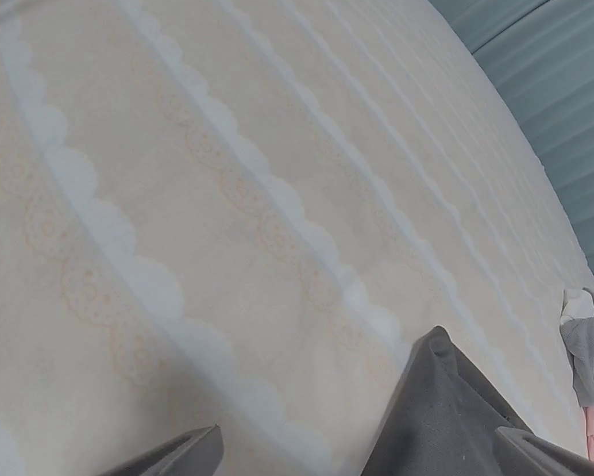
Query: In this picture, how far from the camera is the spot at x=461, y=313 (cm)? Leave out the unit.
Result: 19.5
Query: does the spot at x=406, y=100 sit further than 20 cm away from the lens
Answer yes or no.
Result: yes
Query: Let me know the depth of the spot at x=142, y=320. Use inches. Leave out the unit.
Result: 3.9
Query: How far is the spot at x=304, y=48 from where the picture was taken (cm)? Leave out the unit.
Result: 23.2
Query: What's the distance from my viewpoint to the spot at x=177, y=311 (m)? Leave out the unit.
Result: 0.106
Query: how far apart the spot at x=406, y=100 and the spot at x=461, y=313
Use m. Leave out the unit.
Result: 0.229
